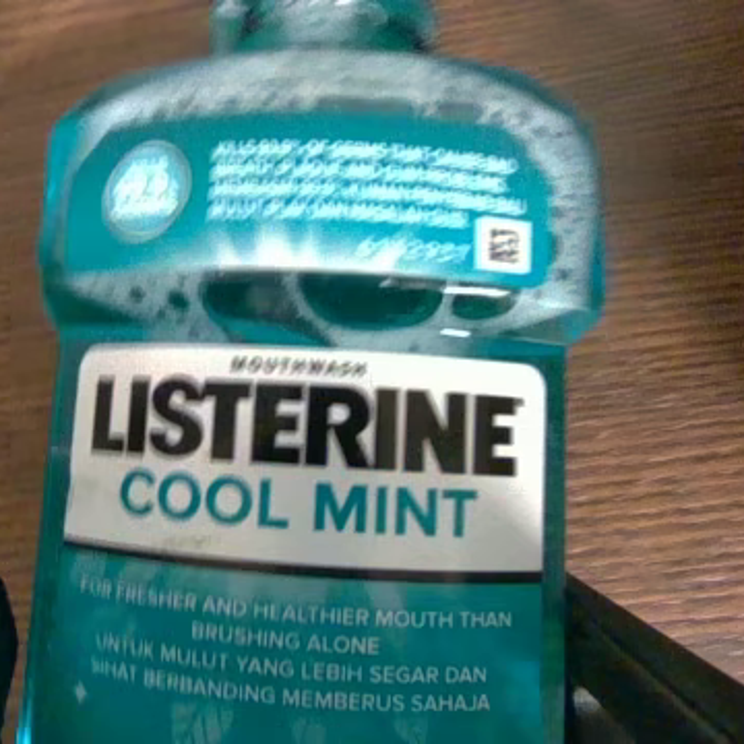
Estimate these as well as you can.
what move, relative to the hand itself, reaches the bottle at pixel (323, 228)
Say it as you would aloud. Right: six millimetres / up: fifty-four millimetres / forward: two millimetres.
